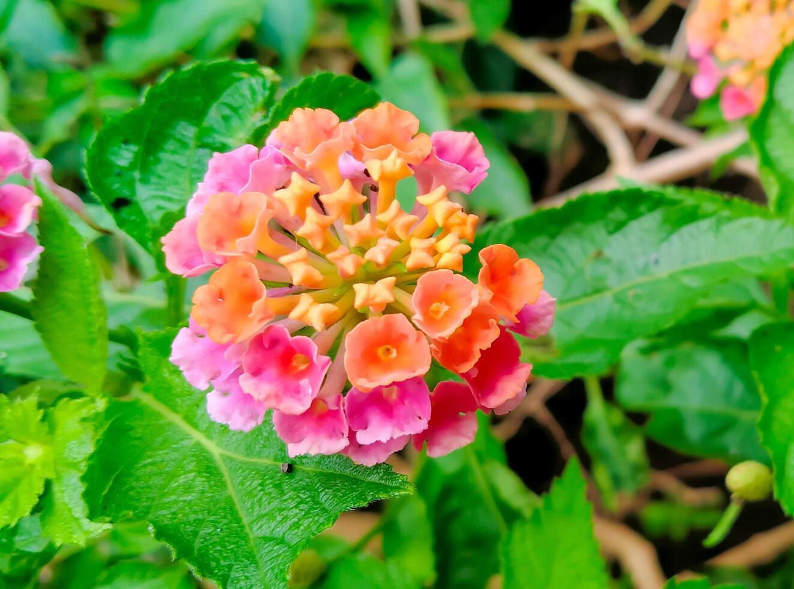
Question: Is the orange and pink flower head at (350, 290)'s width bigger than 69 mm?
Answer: no

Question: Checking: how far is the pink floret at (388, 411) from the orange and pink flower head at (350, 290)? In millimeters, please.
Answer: 12

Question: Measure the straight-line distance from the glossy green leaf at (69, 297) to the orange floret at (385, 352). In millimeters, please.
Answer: 32

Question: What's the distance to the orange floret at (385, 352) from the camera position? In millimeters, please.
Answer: 88

